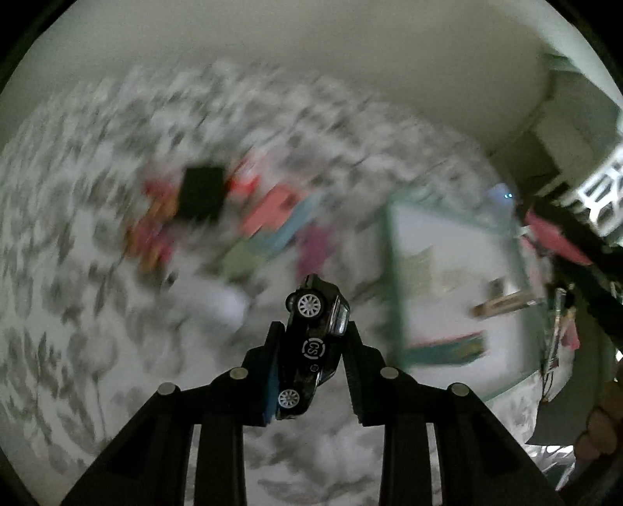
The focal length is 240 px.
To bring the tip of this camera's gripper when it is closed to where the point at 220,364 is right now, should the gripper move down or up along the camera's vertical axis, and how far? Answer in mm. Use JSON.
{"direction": "down", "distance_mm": 39}

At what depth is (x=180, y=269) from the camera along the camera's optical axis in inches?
7.01

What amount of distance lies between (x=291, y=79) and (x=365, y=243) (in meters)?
0.32

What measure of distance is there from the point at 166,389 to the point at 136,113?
1.217ft

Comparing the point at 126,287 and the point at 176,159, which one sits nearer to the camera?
the point at 126,287

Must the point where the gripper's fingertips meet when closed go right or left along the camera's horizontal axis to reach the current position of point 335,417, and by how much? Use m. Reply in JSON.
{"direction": "right", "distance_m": 0.021}

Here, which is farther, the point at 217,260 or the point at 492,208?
the point at 492,208

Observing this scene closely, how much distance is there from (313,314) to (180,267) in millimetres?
134

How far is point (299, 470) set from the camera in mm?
143

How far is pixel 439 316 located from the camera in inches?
8.85

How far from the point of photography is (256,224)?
0.624 feet

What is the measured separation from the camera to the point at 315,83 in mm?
330

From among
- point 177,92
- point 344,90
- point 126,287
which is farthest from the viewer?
point 344,90

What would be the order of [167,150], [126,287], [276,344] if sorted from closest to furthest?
[276,344] → [126,287] → [167,150]

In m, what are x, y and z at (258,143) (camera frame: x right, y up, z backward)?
(-0.058, 0.139, -0.237)

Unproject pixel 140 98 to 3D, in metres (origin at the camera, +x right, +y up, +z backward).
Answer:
(-0.270, 0.268, -0.234)

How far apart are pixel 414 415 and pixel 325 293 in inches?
2.55

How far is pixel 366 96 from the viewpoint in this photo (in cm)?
35.6

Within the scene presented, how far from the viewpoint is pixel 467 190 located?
13.12 inches

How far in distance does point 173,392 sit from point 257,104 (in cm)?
34.0

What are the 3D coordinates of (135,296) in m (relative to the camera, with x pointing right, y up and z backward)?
(-0.146, -0.024, -0.159)

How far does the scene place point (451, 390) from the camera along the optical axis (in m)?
0.06

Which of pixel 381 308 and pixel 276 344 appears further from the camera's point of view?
pixel 381 308

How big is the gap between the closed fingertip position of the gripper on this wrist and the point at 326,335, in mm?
30

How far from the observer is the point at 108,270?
15.7 centimetres

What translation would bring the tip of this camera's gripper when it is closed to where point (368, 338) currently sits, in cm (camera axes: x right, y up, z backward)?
(5.1, -2.8, -6.9)

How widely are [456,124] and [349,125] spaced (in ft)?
1.27
